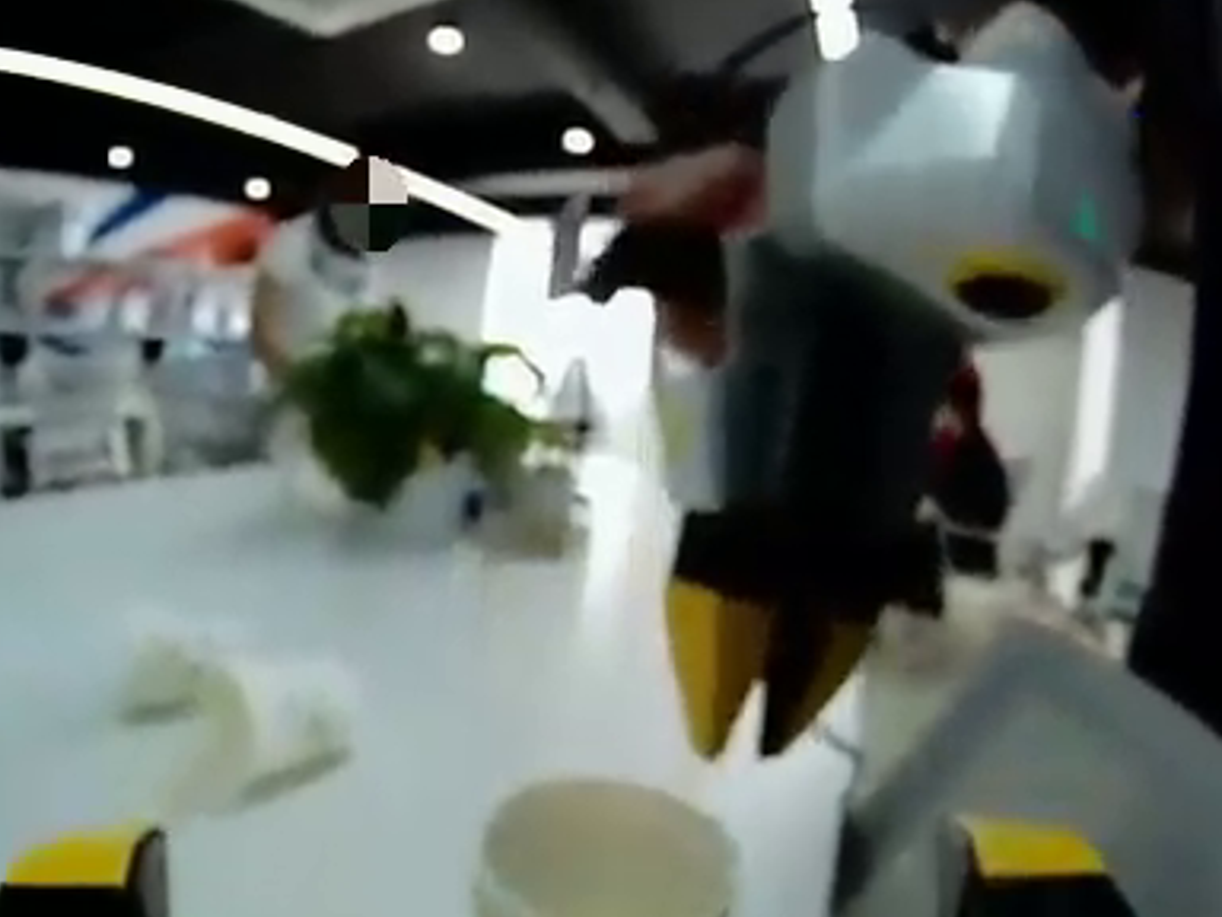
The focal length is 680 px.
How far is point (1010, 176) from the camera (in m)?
0.091
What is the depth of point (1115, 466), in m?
3.236
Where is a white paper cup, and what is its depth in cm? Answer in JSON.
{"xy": [603, 893], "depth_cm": 18.8}
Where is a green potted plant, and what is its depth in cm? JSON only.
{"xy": [389, 399], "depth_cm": 76.3}
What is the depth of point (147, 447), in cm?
258.9
